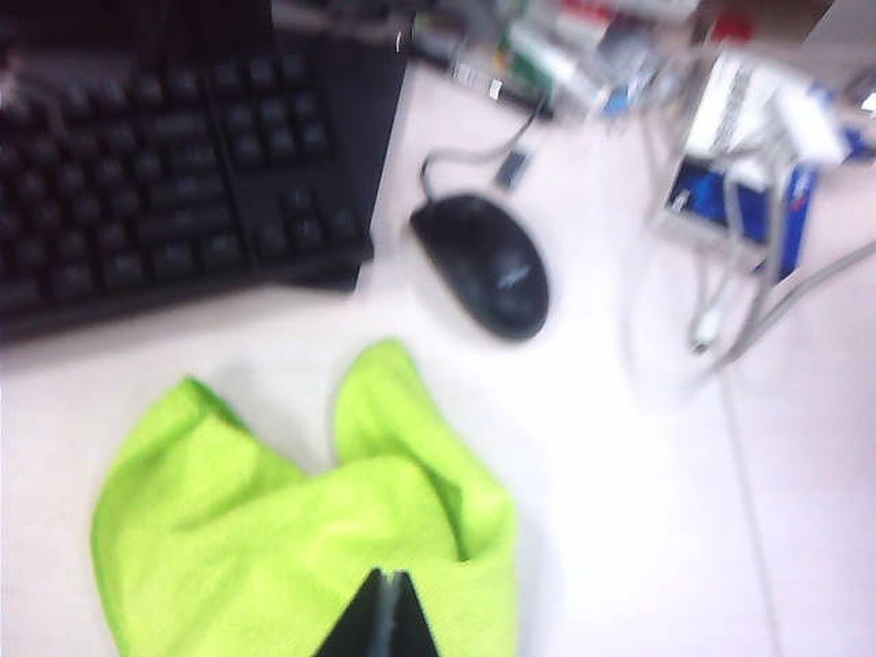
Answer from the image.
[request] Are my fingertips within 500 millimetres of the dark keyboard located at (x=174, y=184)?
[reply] Yes
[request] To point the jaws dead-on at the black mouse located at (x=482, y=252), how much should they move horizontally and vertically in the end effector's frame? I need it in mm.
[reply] Right by 26 millimetres and down by 57 millimetres
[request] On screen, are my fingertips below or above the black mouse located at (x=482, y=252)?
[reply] Below
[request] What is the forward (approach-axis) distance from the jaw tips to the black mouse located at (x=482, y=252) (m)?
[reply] Around 0.276 metres
